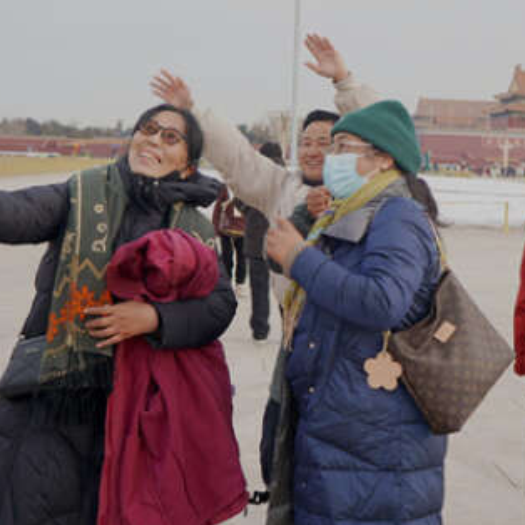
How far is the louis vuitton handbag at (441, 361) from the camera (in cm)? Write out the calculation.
Endpoints: (446, 268), (440, 435)
Real size: about 42.1 cm
Size in pixels = sqrt((446 - 440)^2 + (435 - 268)^2) = 167 px
Focal length: about 1150 px
Distance from the camera = focal length * real size / size in pixels = 1150 * 42.1 / 167 = 289.9 cm
